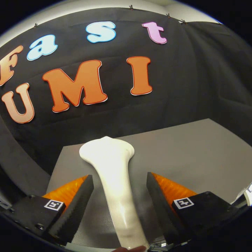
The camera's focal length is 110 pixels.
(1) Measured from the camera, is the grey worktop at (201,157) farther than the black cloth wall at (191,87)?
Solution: No
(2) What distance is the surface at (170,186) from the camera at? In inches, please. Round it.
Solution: 4 in.
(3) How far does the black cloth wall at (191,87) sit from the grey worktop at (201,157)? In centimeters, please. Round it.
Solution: That's roughly 95 cm.
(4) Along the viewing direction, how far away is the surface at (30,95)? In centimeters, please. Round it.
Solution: 55 cm or so.
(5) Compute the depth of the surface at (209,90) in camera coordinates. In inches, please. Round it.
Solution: It's roughly 32 in from the lens.
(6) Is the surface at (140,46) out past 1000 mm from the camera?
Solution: No
